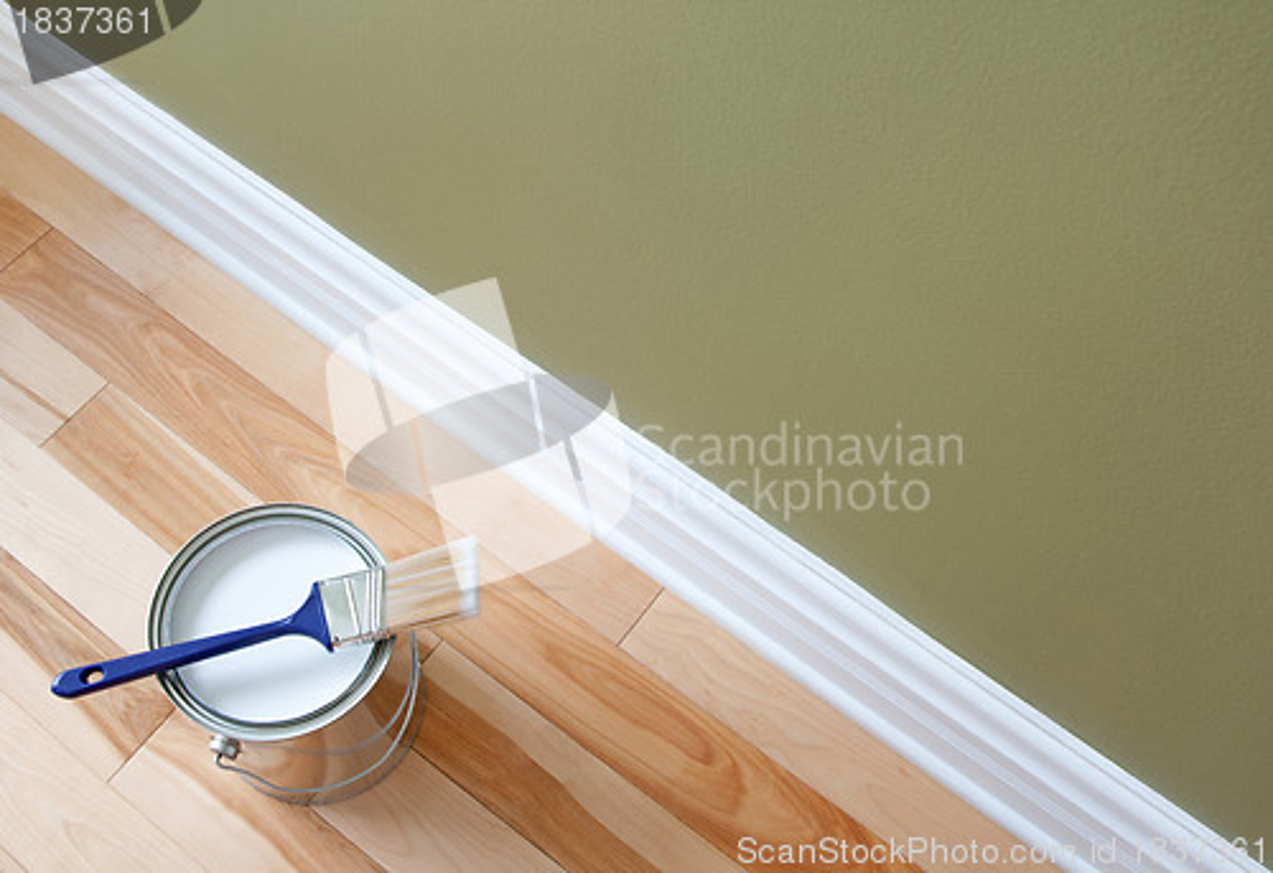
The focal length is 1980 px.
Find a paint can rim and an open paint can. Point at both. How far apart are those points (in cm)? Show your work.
Paint can rim: pixel (204, 548), depth ≈ 138.6 cm
Open paint can: pixel (286, 678), depth ≈ 136.2 cm
Gap across the image ≈ 10.7 cm
Depth gap = 138.6 − 136.2 = 2.4 cm
Straight-line distance = √(gap across the image² + depth gap²) = √(10.7² + 2.4²) = 11.0 cm
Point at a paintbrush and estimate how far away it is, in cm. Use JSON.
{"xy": [319, 614], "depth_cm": 134.5}
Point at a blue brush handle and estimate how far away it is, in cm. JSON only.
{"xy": [192, 650], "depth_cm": 133.3}
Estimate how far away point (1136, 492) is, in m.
1.193
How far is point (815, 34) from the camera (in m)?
1.098
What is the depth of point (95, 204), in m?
1.675
